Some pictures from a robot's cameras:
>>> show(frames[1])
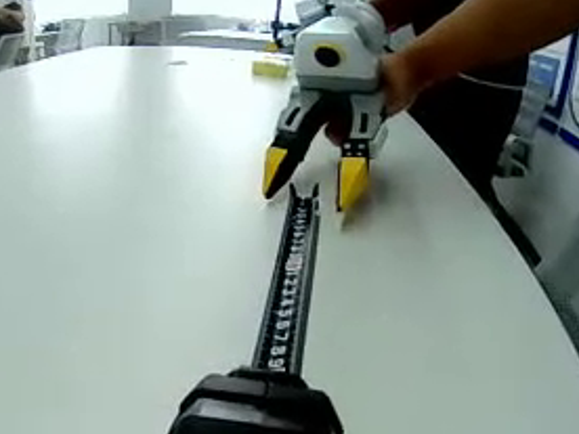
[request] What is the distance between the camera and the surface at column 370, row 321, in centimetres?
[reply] approx. 26.0 cm
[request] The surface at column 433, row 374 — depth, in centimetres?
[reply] approx. 22.7 cm
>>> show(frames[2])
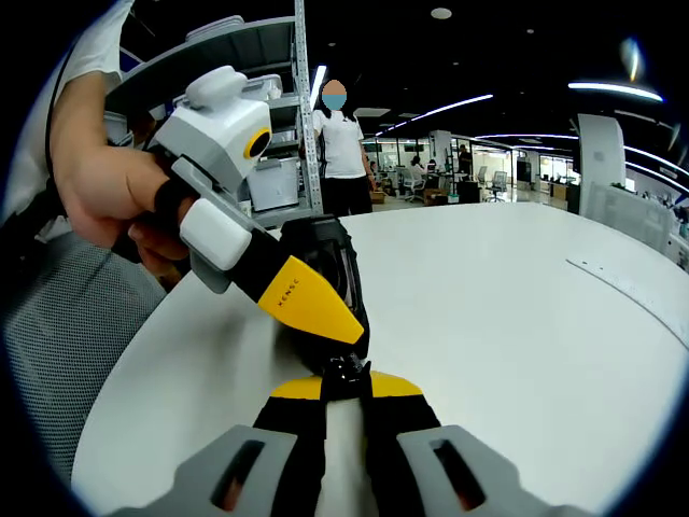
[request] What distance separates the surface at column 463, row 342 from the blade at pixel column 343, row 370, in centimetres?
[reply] approx. 8.7 cm
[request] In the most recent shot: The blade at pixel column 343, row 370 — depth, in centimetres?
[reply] approx. 11.1 cm
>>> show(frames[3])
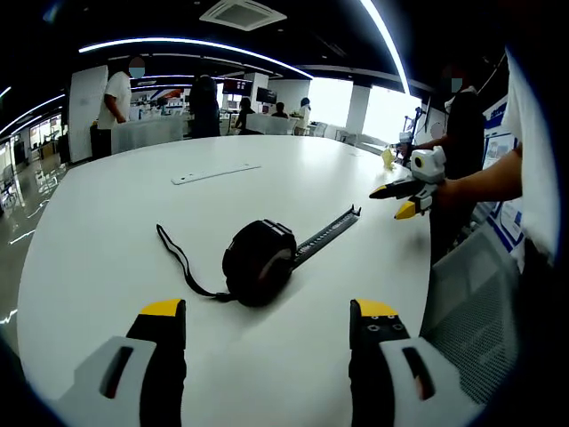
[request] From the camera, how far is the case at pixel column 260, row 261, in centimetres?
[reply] approx. 17.1 cm
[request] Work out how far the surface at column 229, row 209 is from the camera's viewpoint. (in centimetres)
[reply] approx. 36.1 cm
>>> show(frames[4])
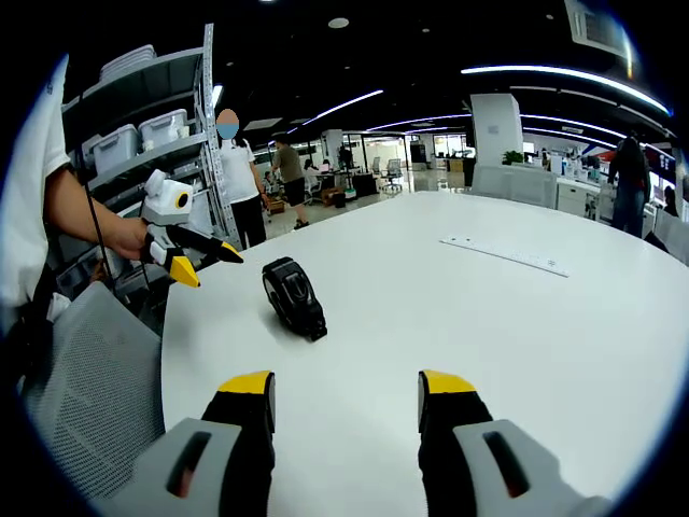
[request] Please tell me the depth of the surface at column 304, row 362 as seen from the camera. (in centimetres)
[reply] approx. 23.0 cm
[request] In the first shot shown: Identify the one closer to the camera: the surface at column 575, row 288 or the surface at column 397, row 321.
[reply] the surface at column 397, row 321
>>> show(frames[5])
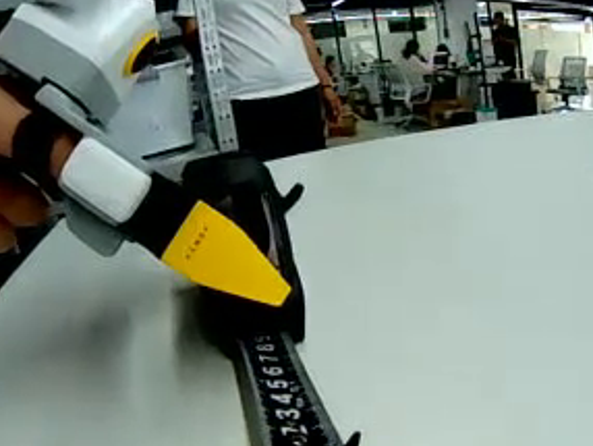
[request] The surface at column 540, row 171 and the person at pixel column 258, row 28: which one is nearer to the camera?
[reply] the surface at column 540, row 171
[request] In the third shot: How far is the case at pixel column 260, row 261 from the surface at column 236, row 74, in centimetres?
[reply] approx. 793.7 cm
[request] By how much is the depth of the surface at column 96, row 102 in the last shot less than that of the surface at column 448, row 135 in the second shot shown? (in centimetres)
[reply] 451.1 cm
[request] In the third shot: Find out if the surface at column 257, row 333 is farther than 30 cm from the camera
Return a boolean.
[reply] false
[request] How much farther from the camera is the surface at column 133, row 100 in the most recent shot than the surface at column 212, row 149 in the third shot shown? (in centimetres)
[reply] 39.4 cm
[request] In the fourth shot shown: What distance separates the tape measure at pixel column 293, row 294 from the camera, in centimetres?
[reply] approx. 25.4 cm
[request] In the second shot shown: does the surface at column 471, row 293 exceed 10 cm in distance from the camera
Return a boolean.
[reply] true
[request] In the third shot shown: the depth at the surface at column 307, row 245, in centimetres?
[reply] approx. 29.4 cm
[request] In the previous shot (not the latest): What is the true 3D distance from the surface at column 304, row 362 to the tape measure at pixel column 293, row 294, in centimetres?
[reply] approx. 7.8 cm
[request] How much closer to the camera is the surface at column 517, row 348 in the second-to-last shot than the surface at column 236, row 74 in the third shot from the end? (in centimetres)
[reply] 542.8 cm
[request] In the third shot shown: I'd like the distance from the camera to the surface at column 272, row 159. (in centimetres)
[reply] approx. 72.1 cm
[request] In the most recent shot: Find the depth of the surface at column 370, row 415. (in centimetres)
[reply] approx. 14.3 cm
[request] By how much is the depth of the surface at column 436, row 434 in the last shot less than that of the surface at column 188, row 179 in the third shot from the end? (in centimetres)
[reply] 32.7 cm
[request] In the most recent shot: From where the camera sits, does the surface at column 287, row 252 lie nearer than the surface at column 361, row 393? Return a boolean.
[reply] false
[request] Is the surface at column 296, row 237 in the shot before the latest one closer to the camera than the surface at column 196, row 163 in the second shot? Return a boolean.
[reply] false
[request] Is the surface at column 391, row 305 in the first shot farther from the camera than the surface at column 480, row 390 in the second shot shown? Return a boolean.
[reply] true
